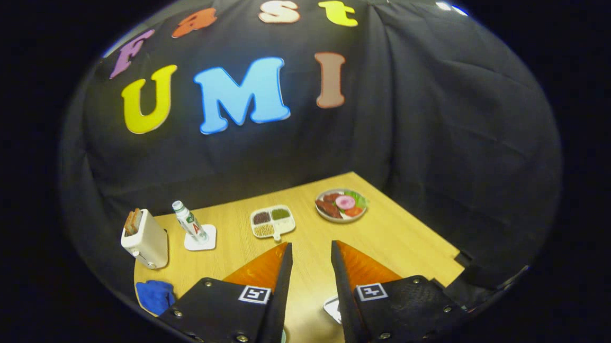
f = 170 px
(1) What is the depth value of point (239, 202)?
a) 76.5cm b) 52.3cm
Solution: a
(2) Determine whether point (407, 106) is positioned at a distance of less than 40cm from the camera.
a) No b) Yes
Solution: a
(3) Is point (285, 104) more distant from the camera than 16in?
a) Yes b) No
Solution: a
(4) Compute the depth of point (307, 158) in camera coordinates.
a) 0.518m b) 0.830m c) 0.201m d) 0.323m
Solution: b
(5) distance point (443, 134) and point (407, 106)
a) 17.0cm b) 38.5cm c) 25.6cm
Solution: c
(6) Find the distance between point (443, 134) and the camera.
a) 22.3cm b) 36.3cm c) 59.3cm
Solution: c
